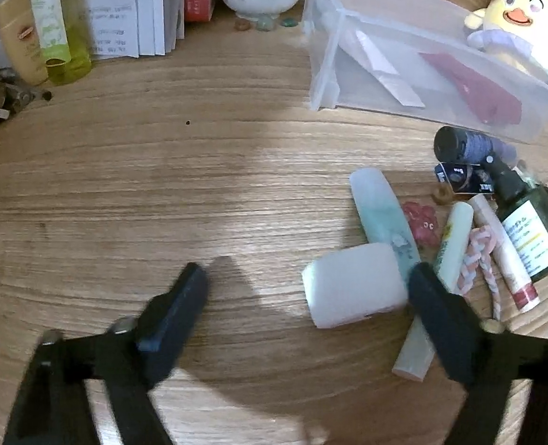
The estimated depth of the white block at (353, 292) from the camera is 3.8 in.
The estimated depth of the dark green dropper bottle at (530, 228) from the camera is 4.9 in.
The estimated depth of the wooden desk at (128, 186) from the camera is 5.9 in.
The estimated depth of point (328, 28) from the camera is 5.7 in.
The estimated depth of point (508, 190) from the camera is 5.7 in.
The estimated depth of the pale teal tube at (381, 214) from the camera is 5.5 in.
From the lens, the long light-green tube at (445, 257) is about 5.0 in away.
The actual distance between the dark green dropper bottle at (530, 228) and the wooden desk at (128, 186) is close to 9.4 in.
